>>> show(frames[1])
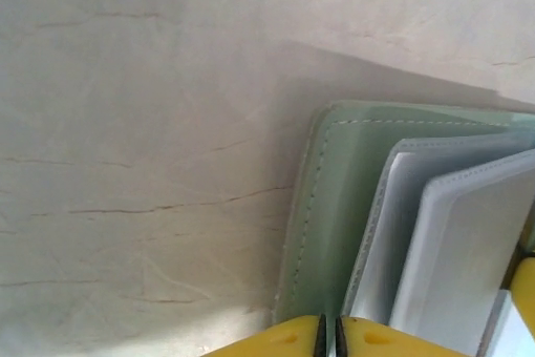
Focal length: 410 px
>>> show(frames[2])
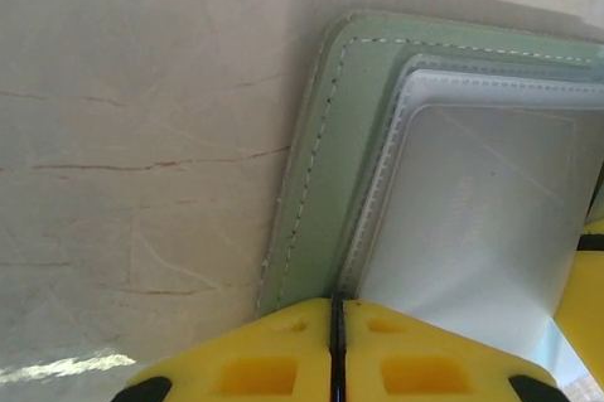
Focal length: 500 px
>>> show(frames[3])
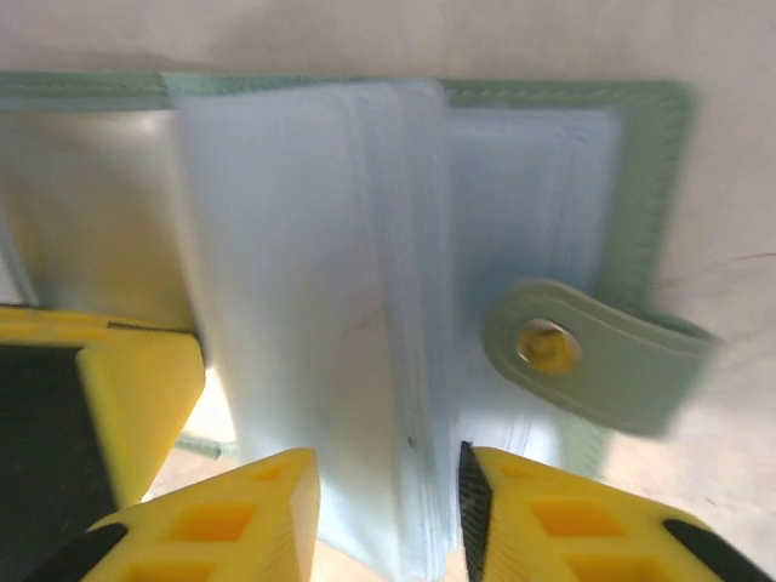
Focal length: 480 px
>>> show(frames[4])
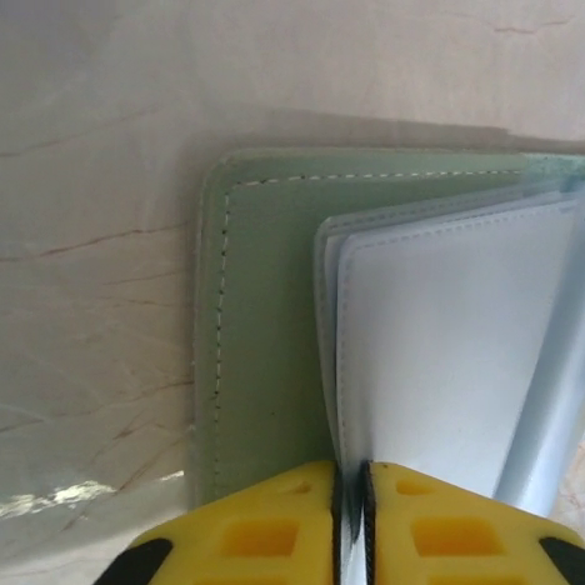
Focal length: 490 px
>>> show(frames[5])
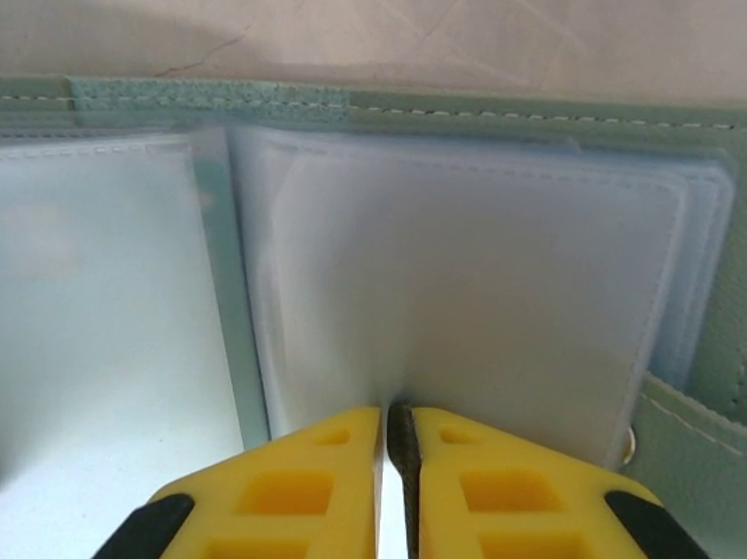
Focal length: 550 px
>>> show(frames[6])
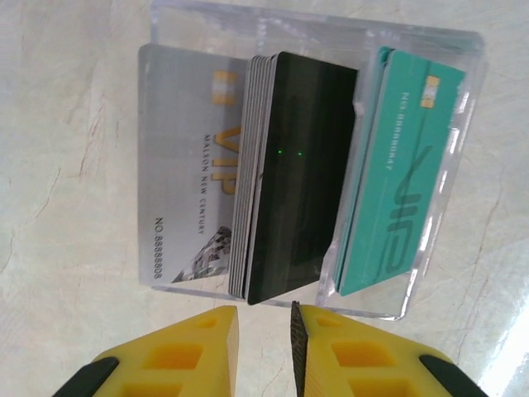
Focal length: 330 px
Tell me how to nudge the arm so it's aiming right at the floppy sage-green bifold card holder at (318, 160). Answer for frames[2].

0.3 cm to the left, 3.5 cm up

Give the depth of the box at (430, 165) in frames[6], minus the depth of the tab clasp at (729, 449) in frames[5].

6.4 cm

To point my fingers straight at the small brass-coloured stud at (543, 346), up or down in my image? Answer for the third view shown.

Up

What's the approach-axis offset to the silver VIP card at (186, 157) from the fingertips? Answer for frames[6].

4.1 cm

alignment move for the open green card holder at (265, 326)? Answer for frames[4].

1.4 cm to the left, 3.5 cm up

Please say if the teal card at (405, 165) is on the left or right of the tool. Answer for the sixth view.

Right

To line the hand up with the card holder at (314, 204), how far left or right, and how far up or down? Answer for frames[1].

0.4 cm to the left, 2.7 cm up

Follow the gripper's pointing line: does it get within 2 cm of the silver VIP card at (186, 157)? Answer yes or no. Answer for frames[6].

No

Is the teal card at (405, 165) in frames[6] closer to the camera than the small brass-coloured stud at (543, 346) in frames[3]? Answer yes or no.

No

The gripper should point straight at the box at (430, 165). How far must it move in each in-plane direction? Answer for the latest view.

6.7 cm to the right, 2.7 cm up

